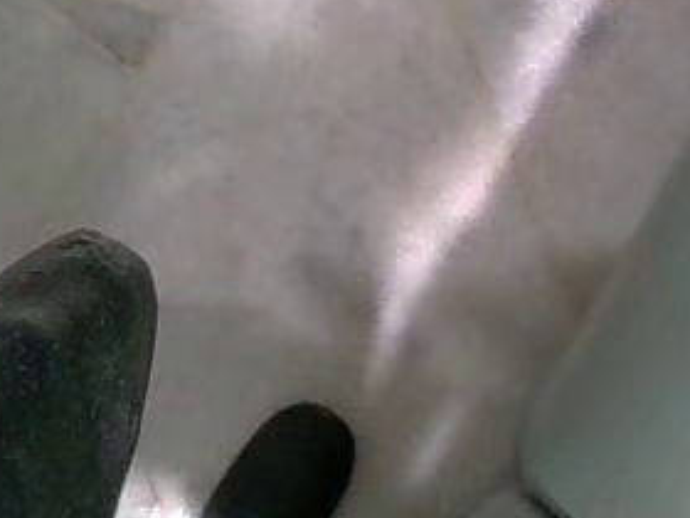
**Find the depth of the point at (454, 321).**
approx. 0.687 m

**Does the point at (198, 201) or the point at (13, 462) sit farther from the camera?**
the point at (198, 201)

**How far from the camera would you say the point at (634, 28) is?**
approx. 0.704 m

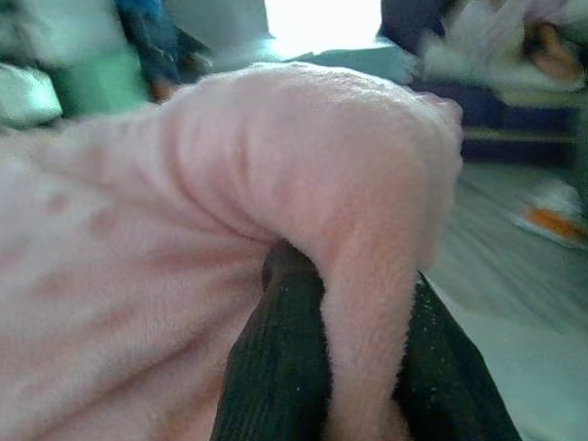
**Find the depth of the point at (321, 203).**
approx. 0.070 m

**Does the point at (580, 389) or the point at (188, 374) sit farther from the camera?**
the point at (580, 389)

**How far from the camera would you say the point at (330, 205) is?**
approx. 0.069 m

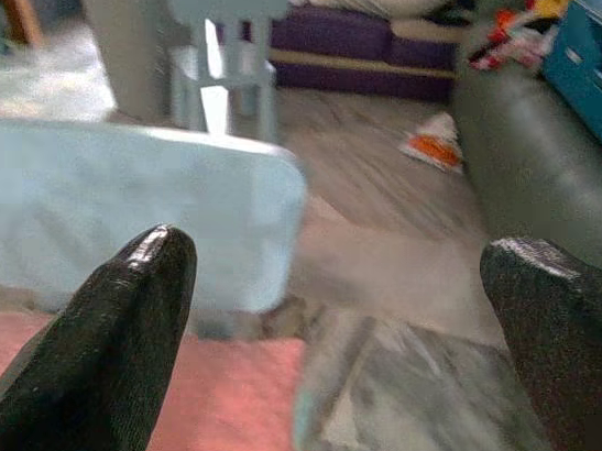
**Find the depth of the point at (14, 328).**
approx. 0.488 m

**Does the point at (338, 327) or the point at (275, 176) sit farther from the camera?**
the point at (338, 327)

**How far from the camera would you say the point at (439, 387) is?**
approx. 0.982 m

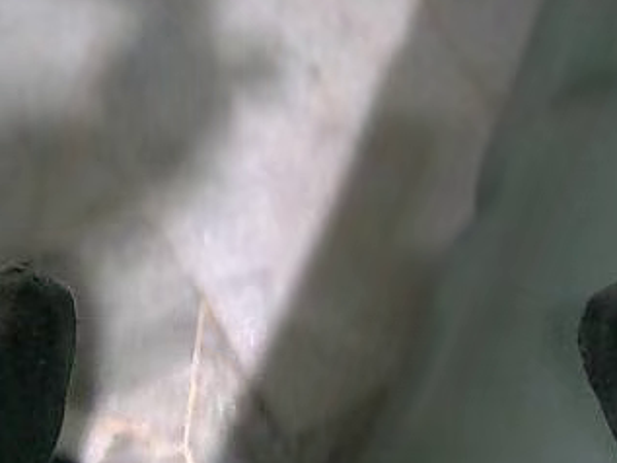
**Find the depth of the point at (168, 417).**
approx. 0.662 m

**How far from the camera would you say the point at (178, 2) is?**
approx. 0.676 m

